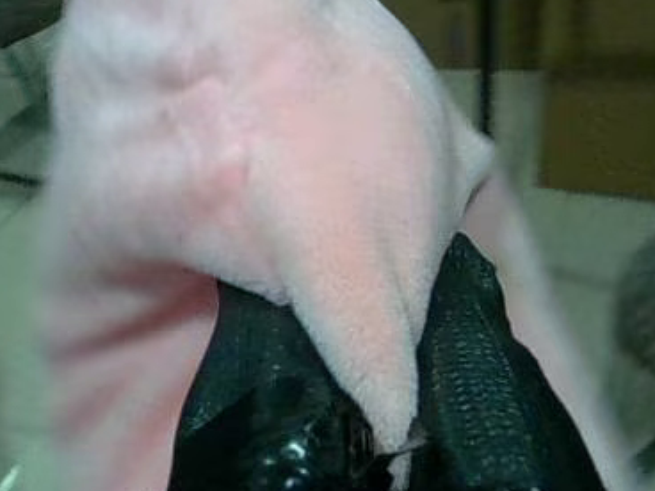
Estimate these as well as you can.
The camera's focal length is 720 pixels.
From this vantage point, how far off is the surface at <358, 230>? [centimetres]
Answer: Estimated at 6.9 centimetres.
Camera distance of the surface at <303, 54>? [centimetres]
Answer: It's roughly 9.1 centimetres from the lens.
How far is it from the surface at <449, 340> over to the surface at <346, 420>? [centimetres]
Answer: Estimated: 1.2 centimetres.
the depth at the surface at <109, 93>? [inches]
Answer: About 4.3 inches from the camera.
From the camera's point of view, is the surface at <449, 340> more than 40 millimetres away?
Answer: Yes.
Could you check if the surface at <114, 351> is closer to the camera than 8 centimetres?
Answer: No.
